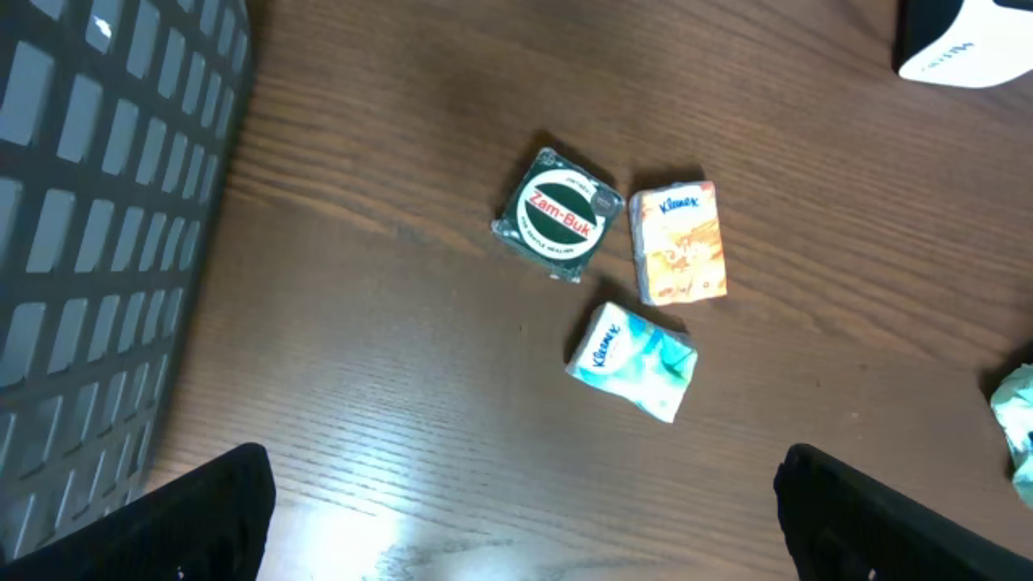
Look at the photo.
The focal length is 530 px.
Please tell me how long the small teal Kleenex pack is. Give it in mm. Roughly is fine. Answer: Around 73 mm
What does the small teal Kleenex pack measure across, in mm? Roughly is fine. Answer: Around 48 mm
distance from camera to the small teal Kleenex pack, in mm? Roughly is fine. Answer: Around 322 mm
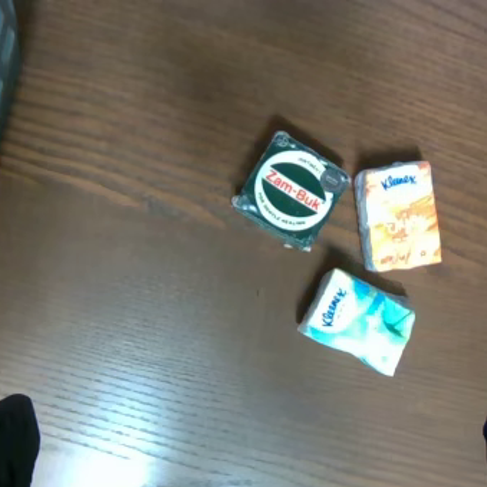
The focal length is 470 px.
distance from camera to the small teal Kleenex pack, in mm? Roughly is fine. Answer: Around 322 mm
